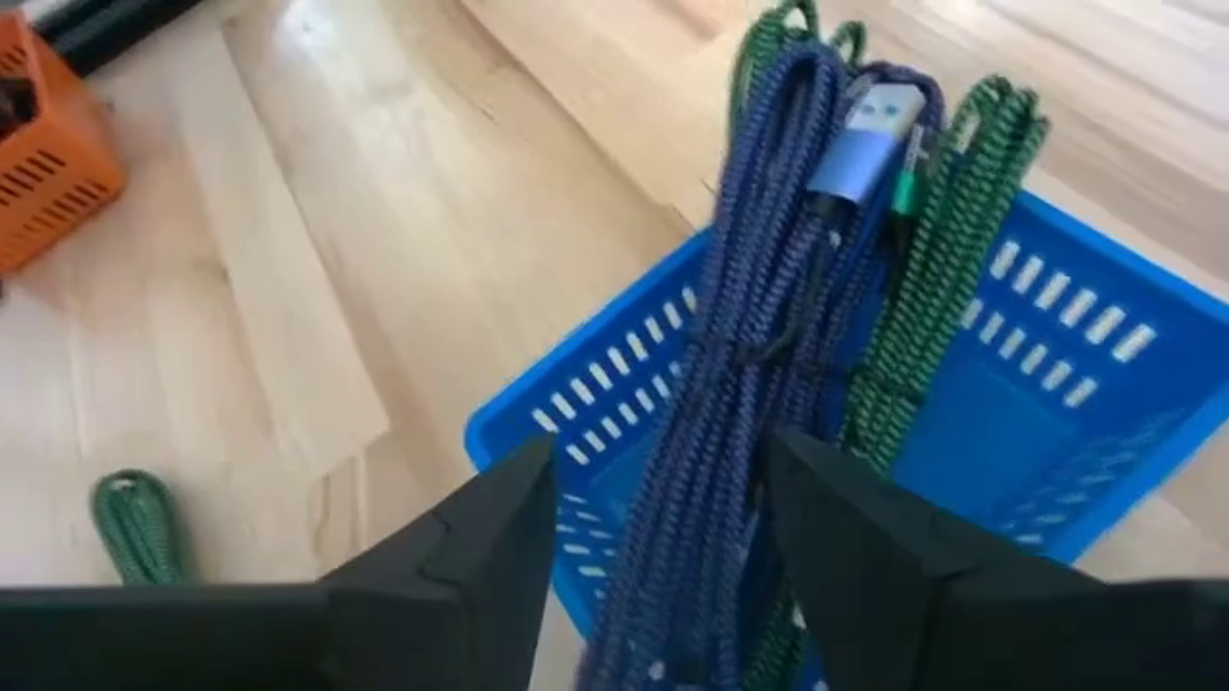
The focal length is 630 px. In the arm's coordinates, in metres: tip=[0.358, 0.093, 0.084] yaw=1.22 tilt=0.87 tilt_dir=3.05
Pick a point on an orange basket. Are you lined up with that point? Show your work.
Orange basket: pixel (62, 173)
Spot straight below the gripper: (702, 500)
Error right in the picture: about -0.342 m
Error up in the picture: about 0.206 m
Picture right, in the arm's axes = (cos(yaw), sin(yaw)) = (cos(1.22), sin(1.22)) = (0.344, 0.939)
Picture up, in the arm's axes = (-sin(yaw), cos(yaw)) = (-0.939, 0.344)
Move = error right * picture right + error up * picture up = -0.342 * (0.344, 0.939) + 0.206 * (-0.939, 0.344) = (-0.311, -0.250) m
New position = tip + move = (0.358, 0.093) + (-0.311, -0.250) = (0.047, -0.157) m
Length of the move = sqrt((-0.311)^2 + (-0.250)^2) = 0.399 m
Lined up (within 0.02 m)? 0.399 >= 0.02, so no
